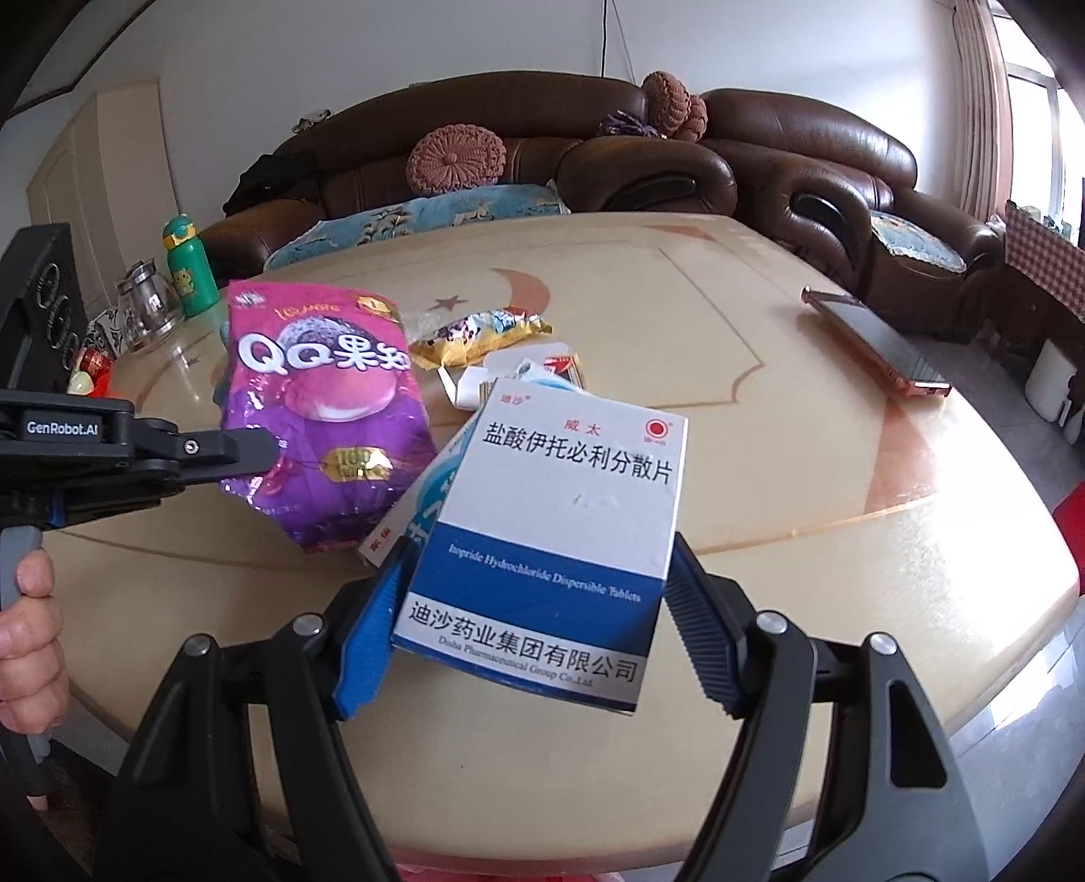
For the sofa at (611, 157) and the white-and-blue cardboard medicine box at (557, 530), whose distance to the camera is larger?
the sofa
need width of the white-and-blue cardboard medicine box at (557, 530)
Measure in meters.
0.059 meters
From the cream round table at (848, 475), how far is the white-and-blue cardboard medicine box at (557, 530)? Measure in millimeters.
186 millimeters
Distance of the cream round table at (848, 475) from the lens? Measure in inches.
7.3 inches
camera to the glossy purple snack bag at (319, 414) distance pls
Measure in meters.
0.160 meters
